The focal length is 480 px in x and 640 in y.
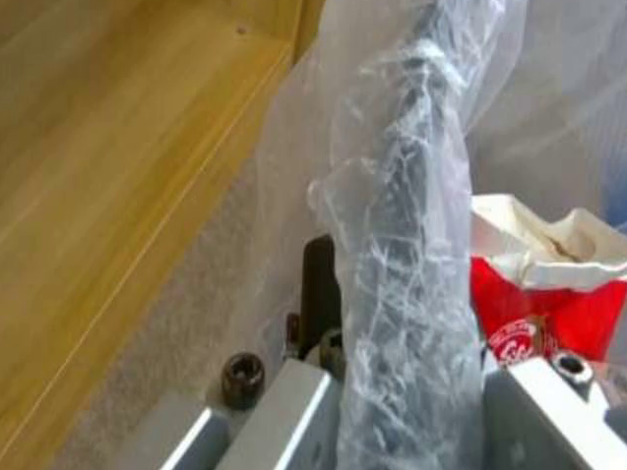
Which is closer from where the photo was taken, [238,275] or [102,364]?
[102,364]

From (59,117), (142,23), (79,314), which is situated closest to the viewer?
(79,314)

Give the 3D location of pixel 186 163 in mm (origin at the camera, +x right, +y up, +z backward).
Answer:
(-153, 65, -588)

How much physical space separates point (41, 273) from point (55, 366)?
3.14 inches

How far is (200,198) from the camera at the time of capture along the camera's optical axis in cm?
62.0

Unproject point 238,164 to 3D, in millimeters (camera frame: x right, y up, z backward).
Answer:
(-108, 77, -705)

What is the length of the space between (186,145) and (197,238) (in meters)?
0.10

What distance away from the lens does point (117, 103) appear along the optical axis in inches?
23.90

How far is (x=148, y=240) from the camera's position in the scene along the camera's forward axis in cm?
53.0

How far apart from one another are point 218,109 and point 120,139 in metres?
0.13

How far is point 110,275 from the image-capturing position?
50.1 centimetres

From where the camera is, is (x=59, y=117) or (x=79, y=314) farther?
(x=59, y=117)

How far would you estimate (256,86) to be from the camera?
0.68m

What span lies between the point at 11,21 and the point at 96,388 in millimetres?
388

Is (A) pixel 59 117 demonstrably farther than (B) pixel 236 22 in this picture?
No

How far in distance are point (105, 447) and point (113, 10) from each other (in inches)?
17.65

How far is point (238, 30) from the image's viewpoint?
2.371 feet

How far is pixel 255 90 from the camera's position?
0.68 m

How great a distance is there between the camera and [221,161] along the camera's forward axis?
64.3cm

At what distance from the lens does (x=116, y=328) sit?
0.53 meters

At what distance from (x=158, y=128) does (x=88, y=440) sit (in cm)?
28.1

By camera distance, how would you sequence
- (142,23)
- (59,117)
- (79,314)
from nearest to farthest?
(79,314)
(59,117)
(142,23)

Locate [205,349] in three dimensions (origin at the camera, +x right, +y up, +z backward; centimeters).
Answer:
(-13.0, -10.3, -58.4)
